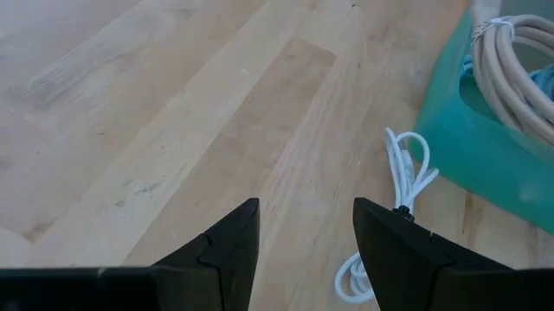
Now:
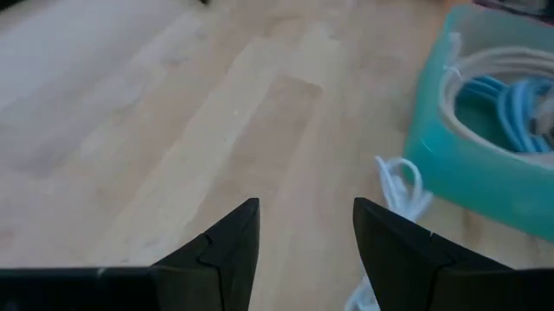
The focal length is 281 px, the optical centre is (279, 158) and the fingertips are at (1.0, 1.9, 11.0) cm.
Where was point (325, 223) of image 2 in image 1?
[326, 189]
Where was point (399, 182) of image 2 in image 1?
[407, 156]
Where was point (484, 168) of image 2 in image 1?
[496, 150]
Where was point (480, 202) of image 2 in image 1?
[486, 186]
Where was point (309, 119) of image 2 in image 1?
[320, 85]
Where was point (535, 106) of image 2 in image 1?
out of view
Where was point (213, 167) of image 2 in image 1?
[217, 122]
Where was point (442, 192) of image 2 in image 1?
[448, 171]
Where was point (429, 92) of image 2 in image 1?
[447, 70]
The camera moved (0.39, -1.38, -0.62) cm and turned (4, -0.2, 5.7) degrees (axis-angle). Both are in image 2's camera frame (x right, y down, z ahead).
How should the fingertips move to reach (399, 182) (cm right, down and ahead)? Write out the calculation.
Same point in image 1: (407, 156)
Lens distortion: small
Corrected for the turn = (407, 156) rotated by (-4, 0.2, -5.7) degrees = (408, 163)
Disparity in y = 163 - 182 = -19 px
Pixels from centre = 163 - 158 = 5 px
Depth = (focal length * move down - pixels from centre * move ahead) / disparity = (281 * (-1.38) - 5 * (-0.62)) / (-19) = (-387.78 - (-3.1)) / (-19) = -384.68 / (-19) = 20.2 cm
Right of the camera = (x - centre x) * depth / focal length = (399 - 279) * 20.2 / 281 = 8.6 cm
Down from the camera = (y - centre y) * depth / focal length = (182 - 158) * 20.2 / 281 = 1.7 cm
Offset = (right, down, depth) - fingertips = (8.6, 1.7, 20.2) - (1.0, 1.9, 11.0) = (7.6, -0.2, 9.2) cm
Would closing now pinch that exact spot? no
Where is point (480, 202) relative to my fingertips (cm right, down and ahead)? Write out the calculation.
Same point in image 1: (486, 186)
Lens distortion: small
Corrected for the turn = (486, 186) rotated by (-4, 0.2, -5.7) degrees = (492, 185)
Disparity in y = 185 - 202 = -17 px
Pixels from centre = 185 - 158 = 27 px
Depth = (focal length * move down - pixels from centre * move ahead) / disparity = (281 * (-1.38) - 27 * (-0.62)) / (-17) = (-387.78 - (-16.74)) / (-17) = -371.04 / (-17) = 21.8 cm
Right of the camera ~ 15.8 cm
Down from the camera ~ 3.5 cm
Offset = (right, down, depth) - fingertips = (15.8, 3.5, 21.8) - (1.0, 1.9, 11.0) = (14.8, 1.6, 10.8) cm
Would closing now pinch that exact spot? no
